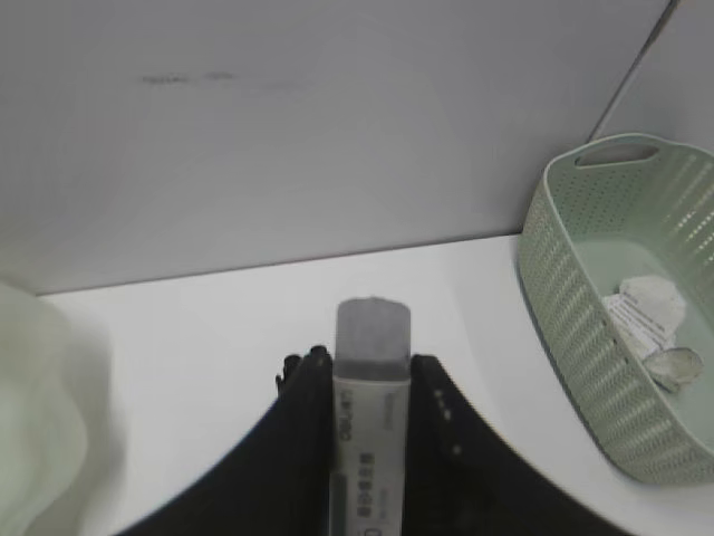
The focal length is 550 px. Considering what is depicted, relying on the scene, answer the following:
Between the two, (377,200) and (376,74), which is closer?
(376,74)

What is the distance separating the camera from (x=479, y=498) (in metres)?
0.07

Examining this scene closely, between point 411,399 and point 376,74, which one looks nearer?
point 411,399

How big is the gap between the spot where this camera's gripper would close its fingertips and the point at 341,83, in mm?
208

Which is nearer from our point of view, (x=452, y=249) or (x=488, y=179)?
(x=488, y=179)

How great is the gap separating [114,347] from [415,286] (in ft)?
0.67

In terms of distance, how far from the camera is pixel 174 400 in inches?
13.12

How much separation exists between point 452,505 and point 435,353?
0.31 metres

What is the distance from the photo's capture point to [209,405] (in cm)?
33.4

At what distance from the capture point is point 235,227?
35.7cm

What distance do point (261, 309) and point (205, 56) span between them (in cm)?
17.6

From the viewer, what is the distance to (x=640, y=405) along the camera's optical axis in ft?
0.93

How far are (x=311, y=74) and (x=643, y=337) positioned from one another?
27.7cm

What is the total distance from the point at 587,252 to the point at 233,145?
0.29 meters

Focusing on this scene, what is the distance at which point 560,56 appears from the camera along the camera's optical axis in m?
0.31

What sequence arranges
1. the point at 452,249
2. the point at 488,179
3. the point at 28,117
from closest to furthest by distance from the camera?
the point at 28,117 < the point at 488,179 < the point at 452,249

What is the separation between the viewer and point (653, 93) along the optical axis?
352 mm

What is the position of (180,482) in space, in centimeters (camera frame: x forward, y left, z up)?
(30.7, 9.9, -13.0)

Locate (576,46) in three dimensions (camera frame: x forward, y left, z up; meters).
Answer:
(0.307, -0.121, 0.112)

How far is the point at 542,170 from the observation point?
15.34 inches

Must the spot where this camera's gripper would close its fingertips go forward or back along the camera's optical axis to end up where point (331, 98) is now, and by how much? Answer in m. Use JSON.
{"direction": "forward", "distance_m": 0.175}

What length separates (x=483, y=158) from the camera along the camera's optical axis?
0.36 metres

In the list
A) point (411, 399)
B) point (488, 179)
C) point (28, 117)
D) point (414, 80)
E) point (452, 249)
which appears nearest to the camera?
point (411, 399)

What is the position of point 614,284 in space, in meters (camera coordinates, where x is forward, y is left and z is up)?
(0.418, -0.194, -0.027)

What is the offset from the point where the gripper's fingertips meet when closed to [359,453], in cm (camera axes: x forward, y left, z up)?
(-1.5, 0.2, -0.4)

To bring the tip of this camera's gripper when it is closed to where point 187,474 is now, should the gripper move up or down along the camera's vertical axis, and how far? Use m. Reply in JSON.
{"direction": "down", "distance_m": 0.091}

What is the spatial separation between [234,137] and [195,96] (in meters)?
0.03
